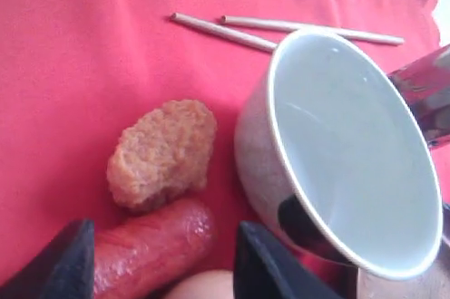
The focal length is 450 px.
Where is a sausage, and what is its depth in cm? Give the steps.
Pixel: (148, 250)
Opposite edges: (120, 223), (161, 286)
Size in the image = sqrt((161 - 120)^2 + (286 - 223)^2) = 75 px
Physical size: about 2.8 cm
Depth = focal length * physical size / size in the image = 450 * 2.8 / 75 = 16.8 cm
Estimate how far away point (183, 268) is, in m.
0.171
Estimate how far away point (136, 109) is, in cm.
21.5
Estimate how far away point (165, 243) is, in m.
0.166
